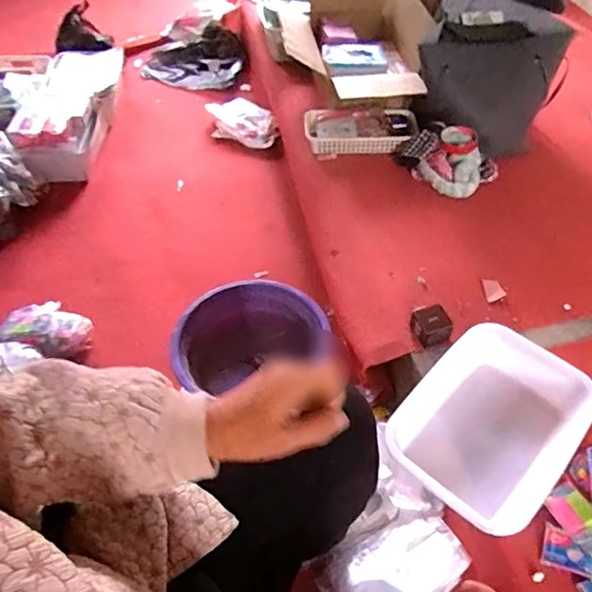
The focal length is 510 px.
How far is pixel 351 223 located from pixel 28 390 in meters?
0.813

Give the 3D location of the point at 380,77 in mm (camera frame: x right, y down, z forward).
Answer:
(206, -522, 1224)

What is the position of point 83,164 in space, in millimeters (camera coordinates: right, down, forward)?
(-541, -335, 1374)

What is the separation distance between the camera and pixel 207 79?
5.928 feet

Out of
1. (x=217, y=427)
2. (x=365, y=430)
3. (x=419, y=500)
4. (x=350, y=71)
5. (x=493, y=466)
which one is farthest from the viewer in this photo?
(x=350, y=71)

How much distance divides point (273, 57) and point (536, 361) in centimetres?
127.2

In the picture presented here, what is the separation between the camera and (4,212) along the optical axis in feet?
3.934

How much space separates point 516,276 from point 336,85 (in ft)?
2.019

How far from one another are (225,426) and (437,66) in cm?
103.1

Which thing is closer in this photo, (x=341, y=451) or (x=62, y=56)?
(x=341, y=451)

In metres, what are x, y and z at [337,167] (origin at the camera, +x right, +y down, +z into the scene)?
(0.102, -0.305, 1.221)

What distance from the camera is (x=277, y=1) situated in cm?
152.0

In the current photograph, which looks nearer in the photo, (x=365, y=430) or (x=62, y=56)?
(x=365, y=430)

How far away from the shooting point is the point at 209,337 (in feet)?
3.141

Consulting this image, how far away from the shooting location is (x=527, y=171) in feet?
3.789

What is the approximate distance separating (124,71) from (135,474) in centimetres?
170.2

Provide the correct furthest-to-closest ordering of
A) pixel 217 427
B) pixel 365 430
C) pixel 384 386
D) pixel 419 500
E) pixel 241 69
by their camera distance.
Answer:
pixel 241 69, pixel 384 386, pixel 419 500, pixel 365 430, pixel 217 427

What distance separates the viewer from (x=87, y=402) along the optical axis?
35.2 cm

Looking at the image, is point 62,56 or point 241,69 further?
point 241,69

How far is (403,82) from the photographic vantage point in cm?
118.4

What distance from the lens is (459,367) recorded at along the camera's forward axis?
76.3cm

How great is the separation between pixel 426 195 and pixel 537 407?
572 millimetres

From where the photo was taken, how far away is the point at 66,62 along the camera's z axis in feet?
5.373
